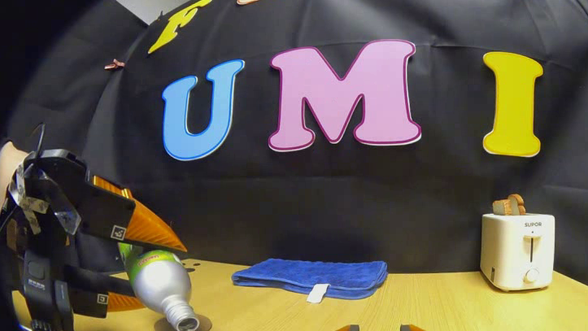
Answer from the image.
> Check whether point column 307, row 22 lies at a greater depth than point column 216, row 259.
no
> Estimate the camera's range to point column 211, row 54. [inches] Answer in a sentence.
It's about 30.2 inches away.
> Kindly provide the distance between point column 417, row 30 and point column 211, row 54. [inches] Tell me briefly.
24.2 inches or so.
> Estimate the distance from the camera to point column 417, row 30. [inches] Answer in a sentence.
That's 21.7 inches.
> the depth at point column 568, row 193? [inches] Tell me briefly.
Approximately 14.3 inches.
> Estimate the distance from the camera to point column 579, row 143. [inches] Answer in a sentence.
Point column 579, row 143 sits about 13.7 inches away.
